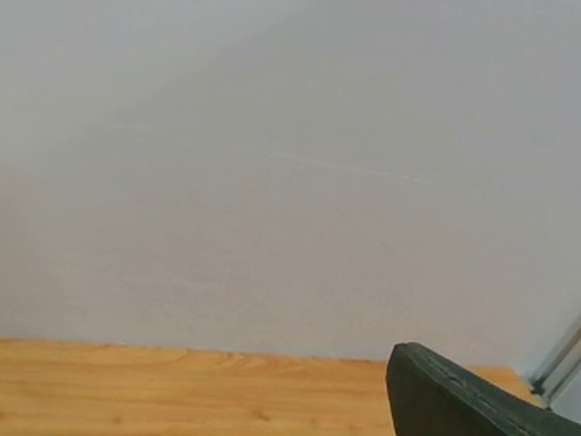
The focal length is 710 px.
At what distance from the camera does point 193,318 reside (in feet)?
2.324

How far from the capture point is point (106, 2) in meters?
0.506

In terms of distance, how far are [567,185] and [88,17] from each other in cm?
52.7

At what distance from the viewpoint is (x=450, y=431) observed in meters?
0.122

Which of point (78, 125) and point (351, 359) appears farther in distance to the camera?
point (351, 359)

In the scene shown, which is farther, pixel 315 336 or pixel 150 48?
pixel 315 336

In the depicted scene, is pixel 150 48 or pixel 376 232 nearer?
pixel 150 48

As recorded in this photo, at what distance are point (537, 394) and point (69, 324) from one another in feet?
2.085

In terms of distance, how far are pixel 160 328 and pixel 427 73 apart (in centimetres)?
34.5

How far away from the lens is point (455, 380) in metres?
0.124

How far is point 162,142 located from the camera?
0.586 m

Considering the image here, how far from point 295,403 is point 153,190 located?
0.899 feet

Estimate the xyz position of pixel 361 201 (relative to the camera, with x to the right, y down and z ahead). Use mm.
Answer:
(65, -15, 701)

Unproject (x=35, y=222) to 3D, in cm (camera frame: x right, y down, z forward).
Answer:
(-21.7, 0.4, 58.2)

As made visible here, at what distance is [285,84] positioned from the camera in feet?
1.965

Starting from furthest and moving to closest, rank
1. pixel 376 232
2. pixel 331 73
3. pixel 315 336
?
1. pixel 315 336
2. pixel 376 232
3. pixel 331 73

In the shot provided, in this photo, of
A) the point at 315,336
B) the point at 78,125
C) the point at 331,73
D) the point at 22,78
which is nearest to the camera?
the point at 22,78

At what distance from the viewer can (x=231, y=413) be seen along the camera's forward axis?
676 millimetres

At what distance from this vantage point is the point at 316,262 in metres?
0.727

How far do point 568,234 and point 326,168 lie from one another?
330 millimetres

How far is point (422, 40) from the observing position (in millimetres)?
625

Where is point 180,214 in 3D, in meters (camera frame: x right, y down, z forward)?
(-0.100, -0.003, 0.633)

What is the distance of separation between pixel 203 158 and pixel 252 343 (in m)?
0.241
